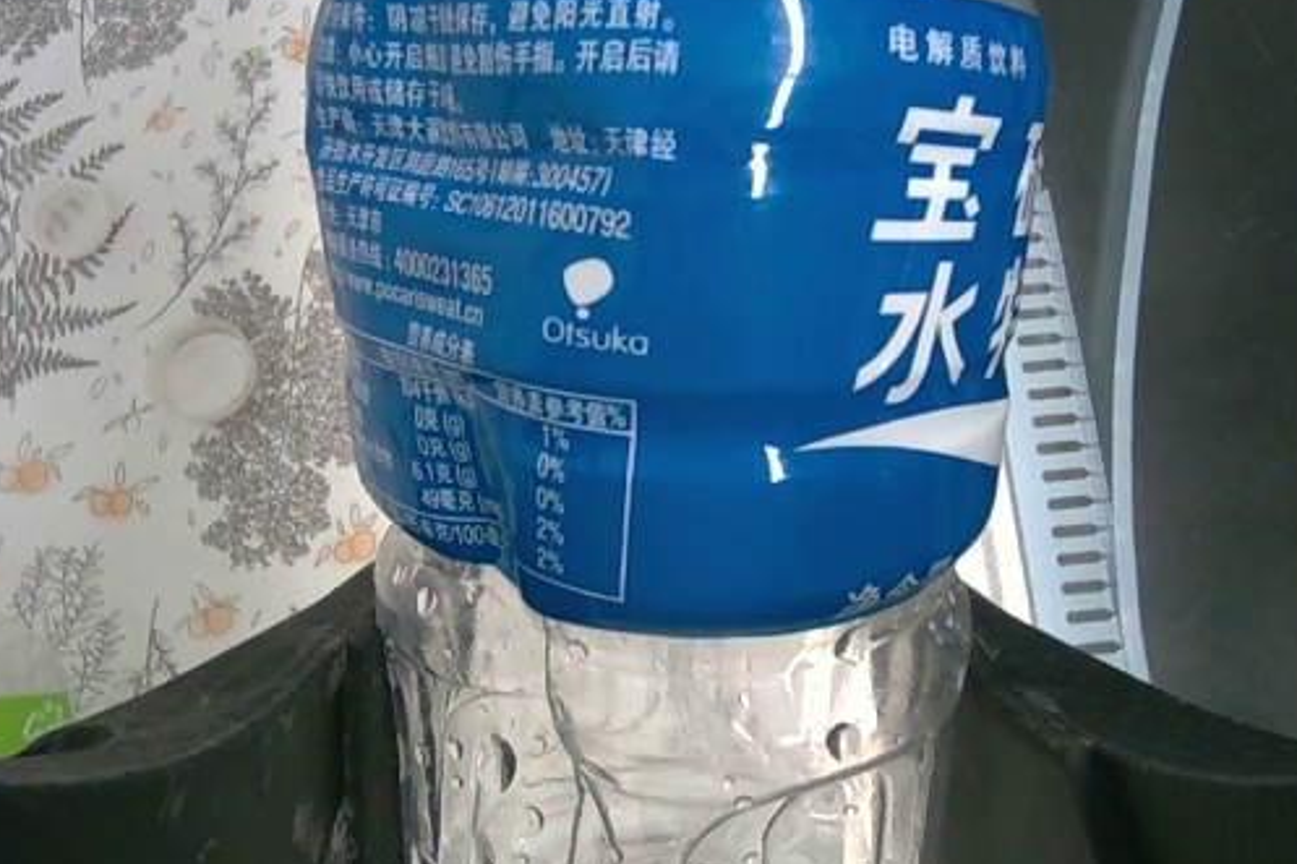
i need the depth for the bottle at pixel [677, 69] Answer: The depth is 61 millimetres.
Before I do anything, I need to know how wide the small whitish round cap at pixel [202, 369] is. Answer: Probably around 41 millimetres.
